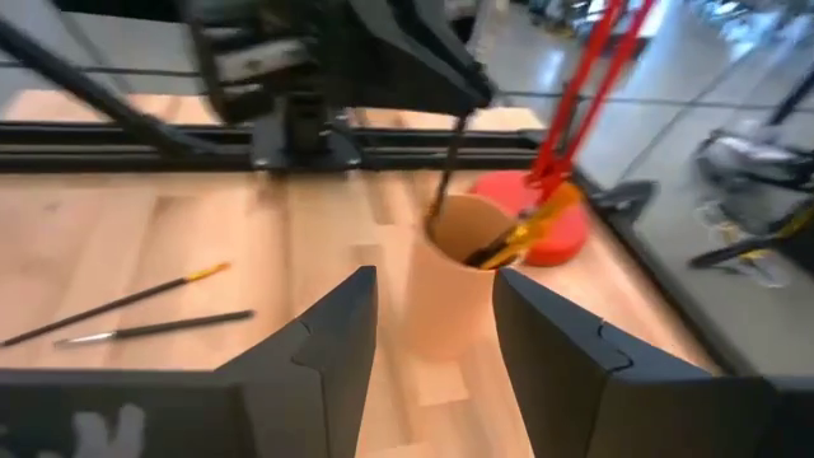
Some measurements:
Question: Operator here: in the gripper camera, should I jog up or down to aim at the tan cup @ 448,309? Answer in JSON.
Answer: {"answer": "down"}

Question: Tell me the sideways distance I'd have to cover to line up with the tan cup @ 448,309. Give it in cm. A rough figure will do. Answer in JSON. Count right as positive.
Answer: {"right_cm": 2}

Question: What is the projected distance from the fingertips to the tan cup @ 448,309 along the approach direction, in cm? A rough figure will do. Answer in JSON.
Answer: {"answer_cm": 16}

